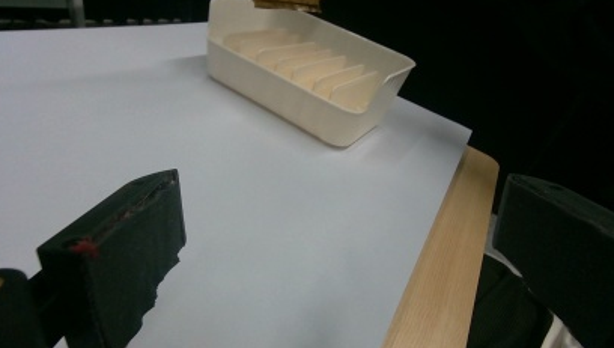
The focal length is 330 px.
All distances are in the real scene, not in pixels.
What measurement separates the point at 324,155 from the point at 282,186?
77 mm

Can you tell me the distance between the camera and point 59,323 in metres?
0.06

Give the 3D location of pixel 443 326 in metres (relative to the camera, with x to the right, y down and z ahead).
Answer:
(0.098, 0.109, 0.234)

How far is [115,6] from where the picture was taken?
81.05 inches

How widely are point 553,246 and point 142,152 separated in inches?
10.97

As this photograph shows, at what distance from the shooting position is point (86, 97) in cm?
31.1

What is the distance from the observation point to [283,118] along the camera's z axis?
379 millimetres

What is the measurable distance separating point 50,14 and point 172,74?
1931 millimetres

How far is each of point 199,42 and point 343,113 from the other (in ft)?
1.01

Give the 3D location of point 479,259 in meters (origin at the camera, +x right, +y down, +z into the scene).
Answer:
(0.162, 0.081, 0.305)

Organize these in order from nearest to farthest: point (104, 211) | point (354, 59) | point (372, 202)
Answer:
point (104, 211) < point (372, 202) < point (354, 59)

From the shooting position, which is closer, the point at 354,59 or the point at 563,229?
the point at 563,229

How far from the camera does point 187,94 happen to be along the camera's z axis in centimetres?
36.9

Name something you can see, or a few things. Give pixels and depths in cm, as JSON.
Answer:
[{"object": "tray", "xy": [306, 106], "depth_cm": 34.8}]

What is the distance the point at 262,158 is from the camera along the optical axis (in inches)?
12.22

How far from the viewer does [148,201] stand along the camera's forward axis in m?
0.07

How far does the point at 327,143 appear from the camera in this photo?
0.37 m

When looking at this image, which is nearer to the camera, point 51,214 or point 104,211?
point 104,211
